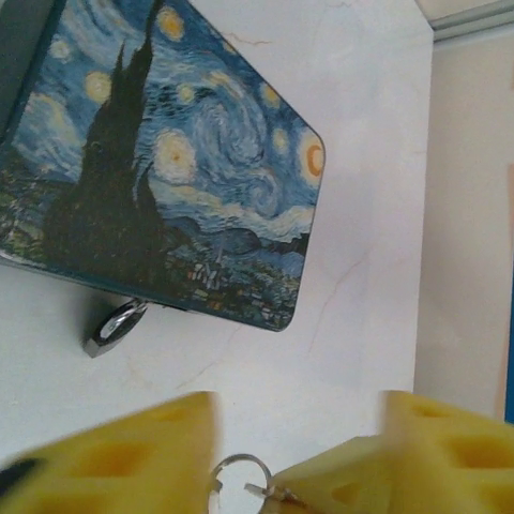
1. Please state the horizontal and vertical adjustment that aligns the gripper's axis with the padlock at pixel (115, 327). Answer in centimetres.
8.7 centimetres to the left, 4.7 centimetres down
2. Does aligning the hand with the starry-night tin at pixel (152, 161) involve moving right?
no
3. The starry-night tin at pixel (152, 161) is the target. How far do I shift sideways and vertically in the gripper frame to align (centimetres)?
6.0 centimetres to the left, 3.0 centimetres up
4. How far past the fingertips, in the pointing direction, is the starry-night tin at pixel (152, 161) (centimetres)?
10.2 centimetres
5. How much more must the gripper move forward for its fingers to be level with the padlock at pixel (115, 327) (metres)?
0.093 metres
